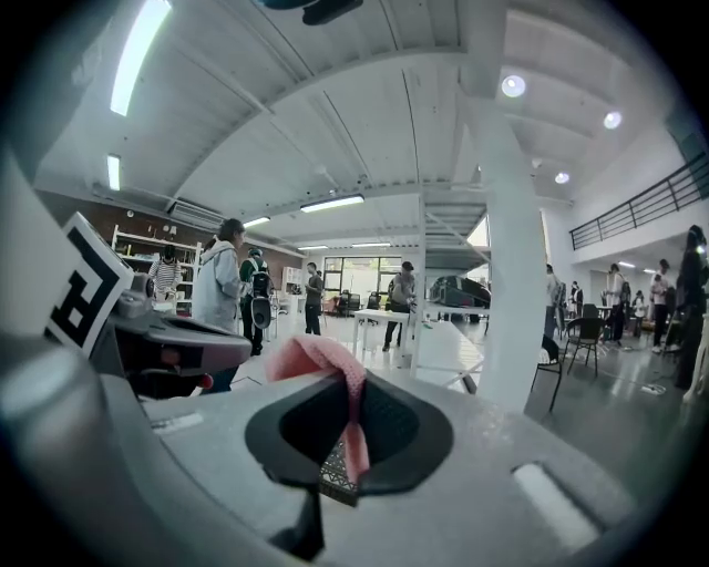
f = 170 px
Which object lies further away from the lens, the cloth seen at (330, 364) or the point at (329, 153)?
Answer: The point at (329, 153).
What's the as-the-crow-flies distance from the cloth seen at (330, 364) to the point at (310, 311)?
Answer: Around 3.24 m.
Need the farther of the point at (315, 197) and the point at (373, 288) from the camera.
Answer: The point at (373, 288).
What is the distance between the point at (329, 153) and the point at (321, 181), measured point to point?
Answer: Around 0.68 m.
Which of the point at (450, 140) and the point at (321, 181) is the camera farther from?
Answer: The point at (321, 181).
